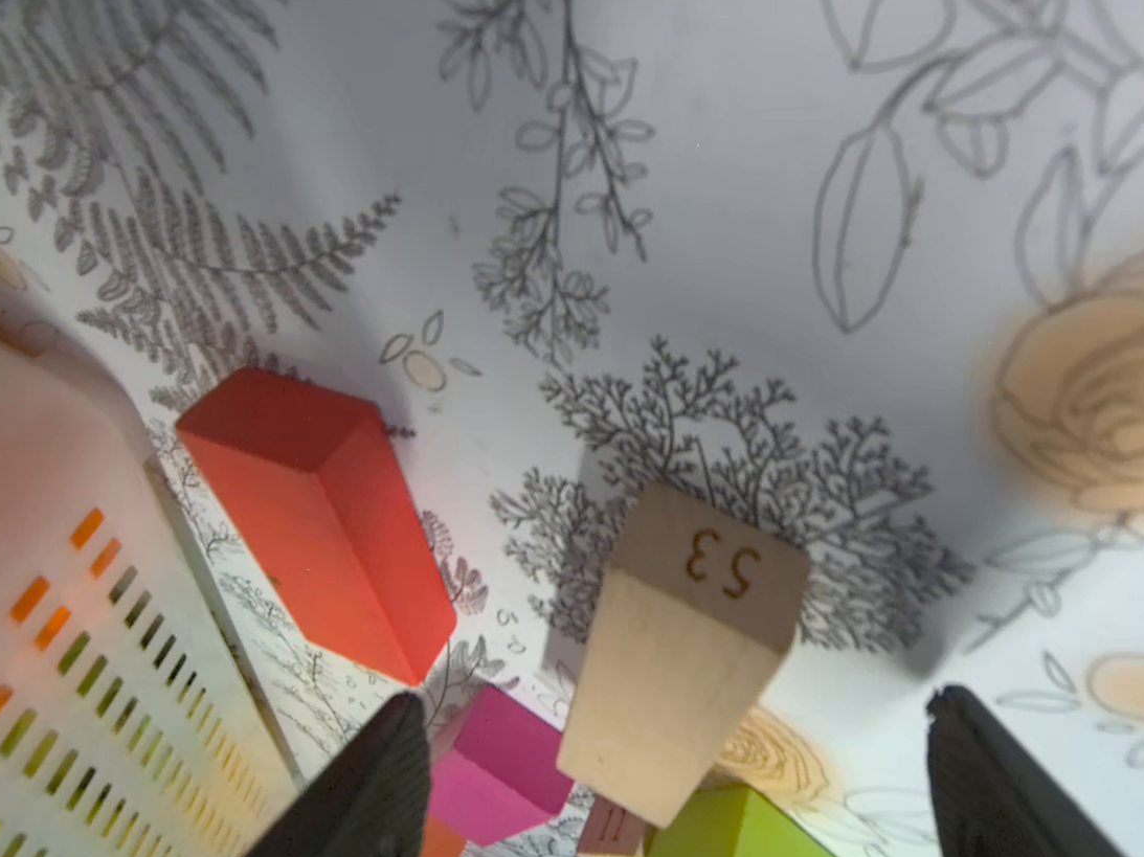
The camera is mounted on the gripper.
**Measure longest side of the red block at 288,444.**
~6.7 cm

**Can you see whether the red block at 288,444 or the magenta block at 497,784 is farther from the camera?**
the magenta block

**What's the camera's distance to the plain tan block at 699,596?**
~9.1 cm

